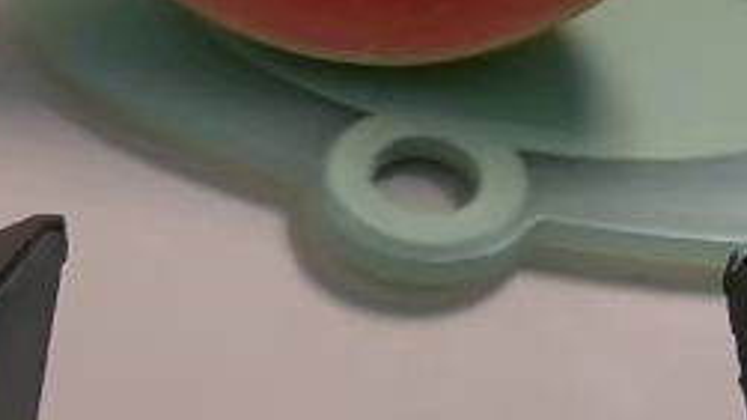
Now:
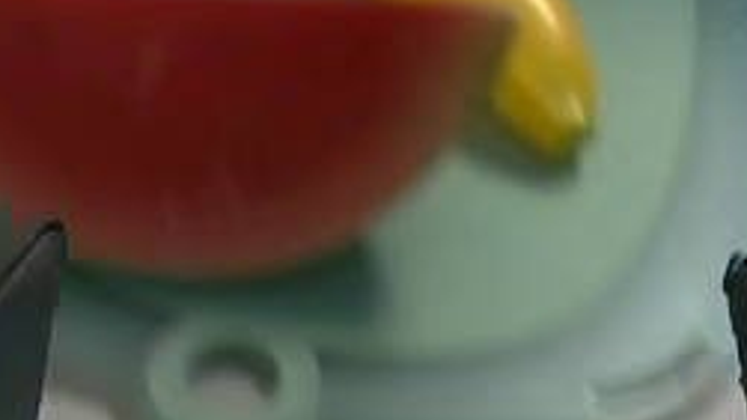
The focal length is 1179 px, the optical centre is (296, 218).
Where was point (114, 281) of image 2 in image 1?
[284, 73]
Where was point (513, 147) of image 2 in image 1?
out of view
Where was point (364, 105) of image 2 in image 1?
out of view
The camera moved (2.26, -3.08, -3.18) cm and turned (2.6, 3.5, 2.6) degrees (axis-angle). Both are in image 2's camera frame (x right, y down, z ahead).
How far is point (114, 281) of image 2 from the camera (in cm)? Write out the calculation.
Match in image 1: (284, 73)
Lens distortion: small
With the camera's turn undone = (284, 73) rotated by (-2.6, -3.5, -2.6) degrees = (207, 129)
Disparity in y = 129 - 281 = -152 px
Pixels from centre = 129 - 218 = -89 px
Depth = (focal length * move down - pixels from centre * move ahead) / disparity = (1179 * (-3.08) - (-89) * (-3.18)) / (-152) = (-3631.32 - 283.02) / (-152) = -3914.34 / (-152) = 25.8 cm
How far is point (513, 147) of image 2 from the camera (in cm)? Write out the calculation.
Match in image 1: out of view, so can't triangulate
Estimated depth ~ 28.9 cm
